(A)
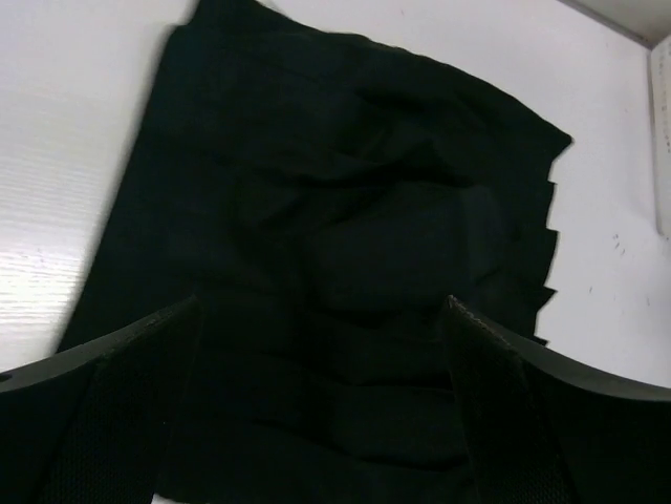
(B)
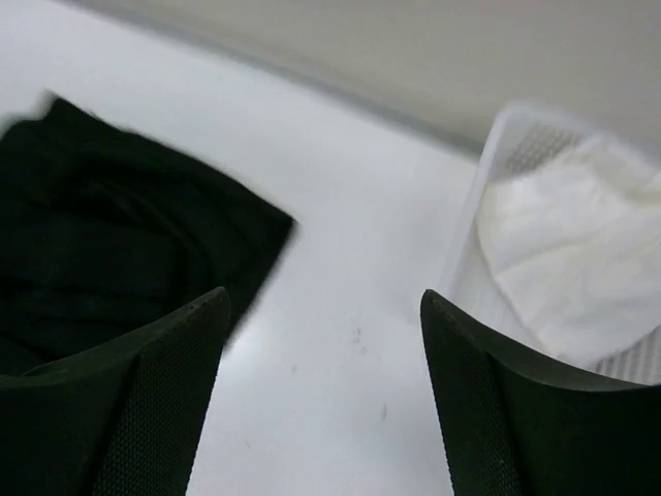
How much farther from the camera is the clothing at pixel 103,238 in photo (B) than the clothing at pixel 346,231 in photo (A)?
187 millimeters.
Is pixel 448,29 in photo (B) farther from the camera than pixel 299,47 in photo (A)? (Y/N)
Y.
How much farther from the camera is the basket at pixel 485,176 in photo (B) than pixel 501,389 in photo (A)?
365 millimeters.
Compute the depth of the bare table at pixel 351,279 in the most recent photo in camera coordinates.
Approx. 522 millimeters.
